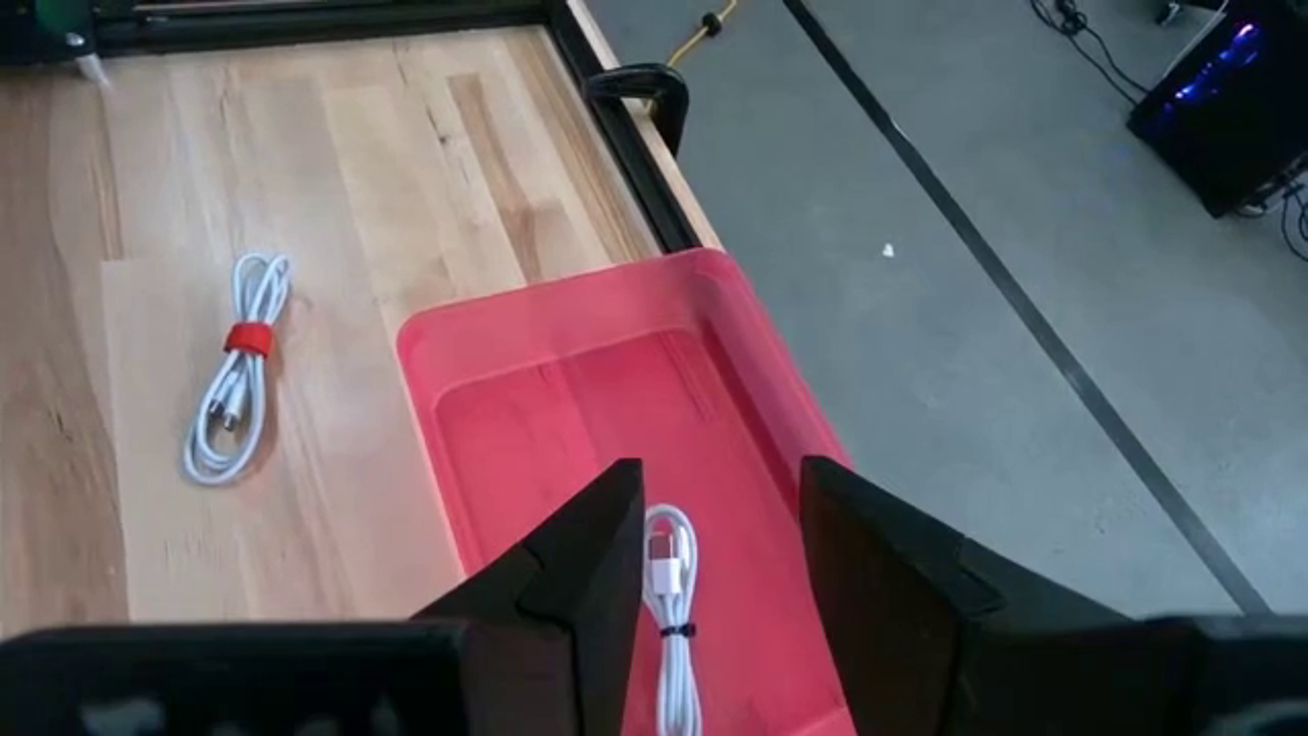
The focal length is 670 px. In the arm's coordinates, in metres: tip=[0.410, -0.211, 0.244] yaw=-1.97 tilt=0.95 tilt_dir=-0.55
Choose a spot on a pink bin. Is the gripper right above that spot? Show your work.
Pink bin: pixel (612, 389)
Where the gripper would land: (580, 688)
Error right in the picture ≈ 0.008 m
Error up in the picture ≈ 0.162 m
Picture right, in the arm's axes = (cos(yaw), sin(yaw)) = (cos(-1.97), sin(-1.97)) = (-0.389, -0.921)
Picture up, in the arm's axes = (-sin(yaw), cos(yaw)) = (0.921, -0.389)
Move = error right · picture right + error up · picture up = 0.008 · (-0.389, -0.921) + 0.162 · (0.921, -0.389) = (0.146, -0.070) m
Target = tip + move = (0.410, -0.211) + (0.146, -0.070) = (0.556, -0.281) m
Distance to move = √(0.146² + (-0.070)²) = 0.162 m
Lined up (within 0.02 m)? 0.162 ≥ 0.02, so no
